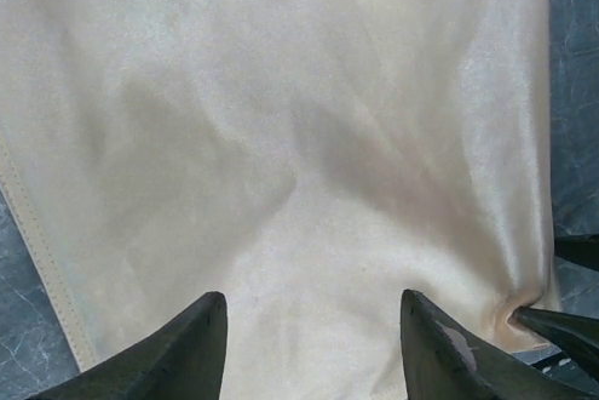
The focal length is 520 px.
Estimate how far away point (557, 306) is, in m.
0.331
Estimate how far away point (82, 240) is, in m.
0.209
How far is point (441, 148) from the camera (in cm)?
26.5
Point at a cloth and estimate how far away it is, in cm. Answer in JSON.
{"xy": [258, 108], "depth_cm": 22.2}
